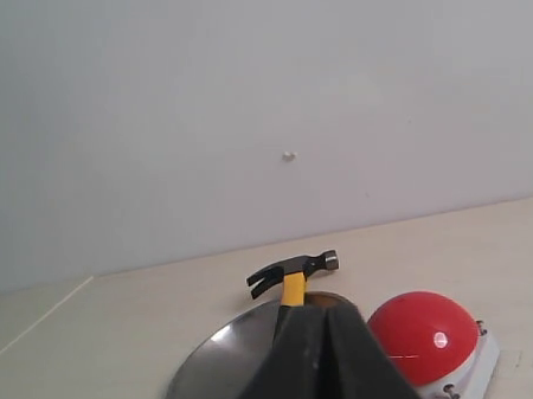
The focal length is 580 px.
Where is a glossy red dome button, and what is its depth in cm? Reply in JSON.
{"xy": [426, 333], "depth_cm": 40.6}
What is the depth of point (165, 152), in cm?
84.3
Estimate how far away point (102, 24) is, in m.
0.774
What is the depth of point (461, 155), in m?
0.673
